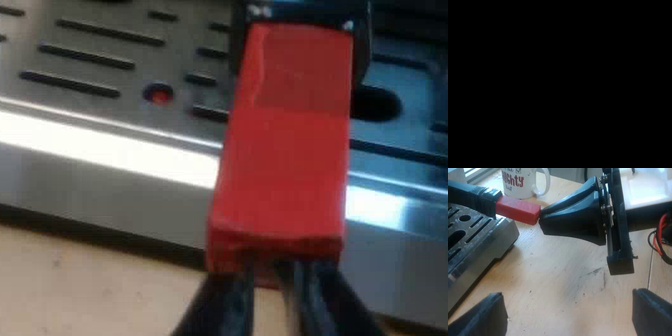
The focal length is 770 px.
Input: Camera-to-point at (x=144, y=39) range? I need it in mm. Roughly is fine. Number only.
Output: 291
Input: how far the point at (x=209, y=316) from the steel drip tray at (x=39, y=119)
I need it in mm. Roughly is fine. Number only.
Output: 179
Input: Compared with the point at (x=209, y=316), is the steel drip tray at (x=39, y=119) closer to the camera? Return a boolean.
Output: False
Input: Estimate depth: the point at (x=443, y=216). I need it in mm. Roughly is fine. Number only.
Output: 236
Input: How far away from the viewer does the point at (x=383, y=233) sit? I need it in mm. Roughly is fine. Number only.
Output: 238
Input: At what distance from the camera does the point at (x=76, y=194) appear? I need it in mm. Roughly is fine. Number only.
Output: 263
